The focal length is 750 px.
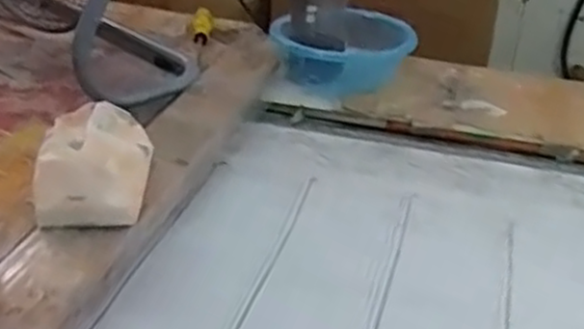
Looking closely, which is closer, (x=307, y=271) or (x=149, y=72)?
(x=307, y=271)

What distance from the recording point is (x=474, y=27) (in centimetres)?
209.3

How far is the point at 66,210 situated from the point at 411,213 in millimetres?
382

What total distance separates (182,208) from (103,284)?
16.3cm

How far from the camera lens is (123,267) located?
0.775 metres

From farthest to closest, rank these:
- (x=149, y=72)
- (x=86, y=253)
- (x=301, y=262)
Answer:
(x=149, y=72) > (x=301, y=262) > (x=86, y=253)

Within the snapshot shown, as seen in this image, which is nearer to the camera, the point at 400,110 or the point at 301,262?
the point at 301,262

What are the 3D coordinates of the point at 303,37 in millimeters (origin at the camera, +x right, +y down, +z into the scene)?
(18, -191, 1133)

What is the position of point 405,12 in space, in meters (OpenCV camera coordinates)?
(0.317, -0.425, 2.069)

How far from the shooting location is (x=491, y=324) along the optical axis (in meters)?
0.721

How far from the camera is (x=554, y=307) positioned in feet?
2.447

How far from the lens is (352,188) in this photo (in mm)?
947

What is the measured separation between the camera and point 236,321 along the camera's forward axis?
2.405ft

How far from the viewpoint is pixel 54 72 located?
3.911 feet

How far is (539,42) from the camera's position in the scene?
7.714 ft

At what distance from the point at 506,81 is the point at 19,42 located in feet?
2.564

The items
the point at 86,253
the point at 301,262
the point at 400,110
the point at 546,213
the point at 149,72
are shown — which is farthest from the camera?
the point at 149,72

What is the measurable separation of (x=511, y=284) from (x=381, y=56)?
47.3 cm

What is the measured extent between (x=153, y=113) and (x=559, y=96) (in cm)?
64.0

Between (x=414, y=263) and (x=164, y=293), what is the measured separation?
26.1 cm

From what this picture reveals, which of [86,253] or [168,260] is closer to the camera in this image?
[86,253]

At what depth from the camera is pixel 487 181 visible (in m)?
0.961

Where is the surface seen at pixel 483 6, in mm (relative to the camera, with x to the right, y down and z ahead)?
(540, -447, 2070)
